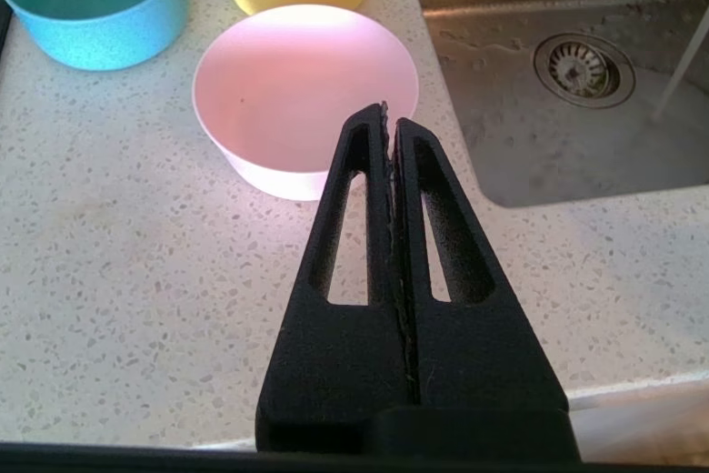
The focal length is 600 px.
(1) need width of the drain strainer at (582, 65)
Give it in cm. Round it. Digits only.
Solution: 12
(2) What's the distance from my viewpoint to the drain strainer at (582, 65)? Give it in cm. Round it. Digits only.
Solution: 72
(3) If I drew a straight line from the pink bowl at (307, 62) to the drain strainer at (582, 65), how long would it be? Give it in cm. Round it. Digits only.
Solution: 48
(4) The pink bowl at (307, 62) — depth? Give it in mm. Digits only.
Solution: 371
